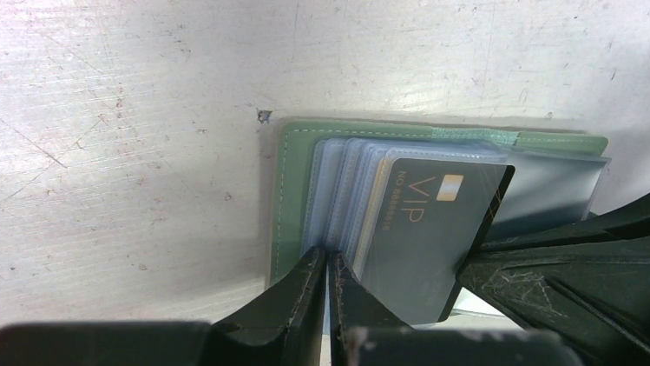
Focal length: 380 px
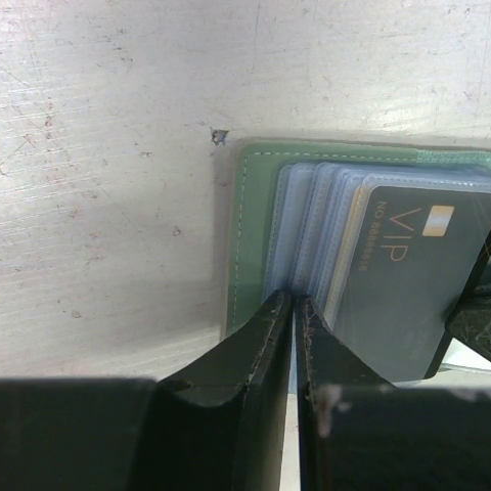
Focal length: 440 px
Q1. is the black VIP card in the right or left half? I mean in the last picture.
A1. right

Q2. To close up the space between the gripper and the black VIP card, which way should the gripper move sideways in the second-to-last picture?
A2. right

